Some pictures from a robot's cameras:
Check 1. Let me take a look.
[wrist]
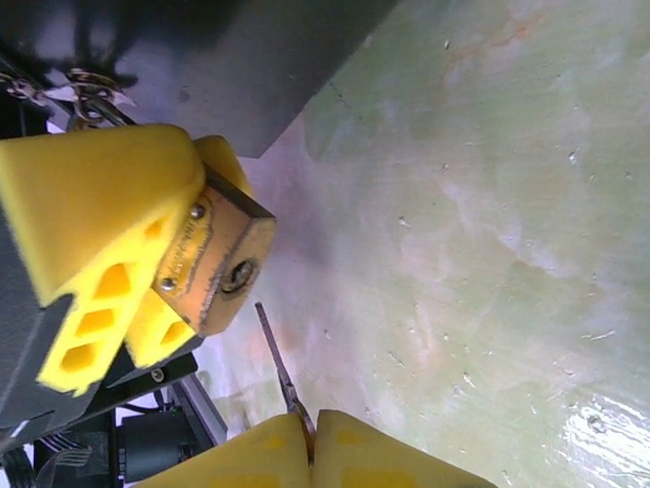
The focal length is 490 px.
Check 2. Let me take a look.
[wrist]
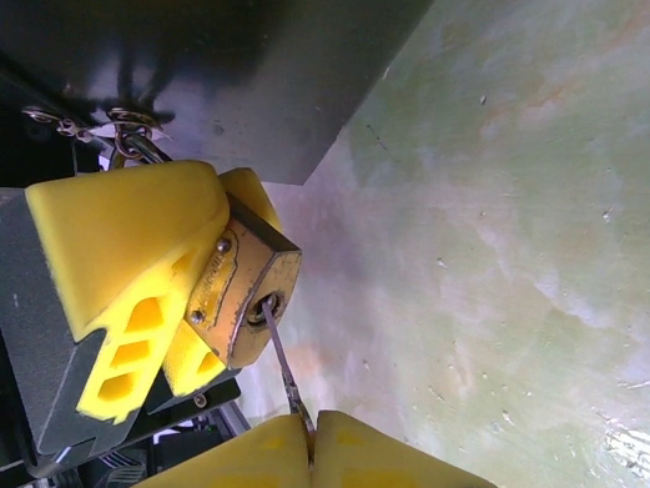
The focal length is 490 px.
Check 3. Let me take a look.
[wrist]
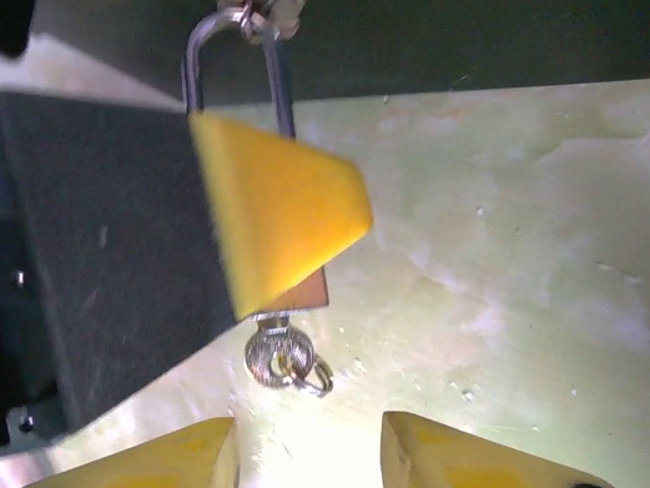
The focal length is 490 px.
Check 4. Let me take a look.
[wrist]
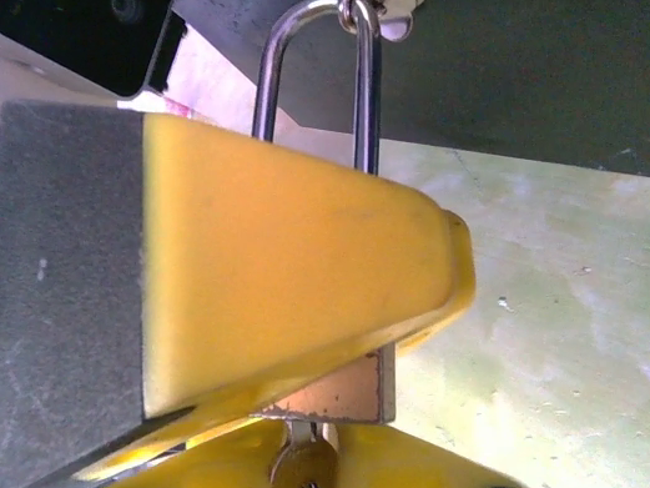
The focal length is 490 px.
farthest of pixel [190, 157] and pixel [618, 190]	pixel [618, 190]
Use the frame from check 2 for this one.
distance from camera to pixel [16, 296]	100 mm
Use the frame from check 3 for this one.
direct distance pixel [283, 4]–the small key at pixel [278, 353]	82 mm
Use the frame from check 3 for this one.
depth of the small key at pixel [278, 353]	109 mm
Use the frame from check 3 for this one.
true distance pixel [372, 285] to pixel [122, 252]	108 mm
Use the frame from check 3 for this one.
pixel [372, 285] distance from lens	172 mm
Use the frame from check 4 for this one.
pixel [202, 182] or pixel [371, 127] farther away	pixel [371, 127]
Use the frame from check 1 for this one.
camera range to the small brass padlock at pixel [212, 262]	96 mm
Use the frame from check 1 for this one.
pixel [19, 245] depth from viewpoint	84 mm
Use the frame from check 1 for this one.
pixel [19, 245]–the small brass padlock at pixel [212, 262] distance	35 mm
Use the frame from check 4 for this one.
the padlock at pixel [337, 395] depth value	67 mm
